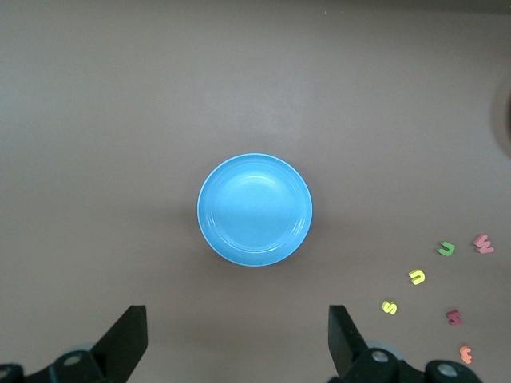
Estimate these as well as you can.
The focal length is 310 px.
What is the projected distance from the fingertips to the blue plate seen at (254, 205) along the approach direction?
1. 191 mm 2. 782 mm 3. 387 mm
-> 3
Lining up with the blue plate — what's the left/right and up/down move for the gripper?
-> right: 3 mm, then up: 10 mm
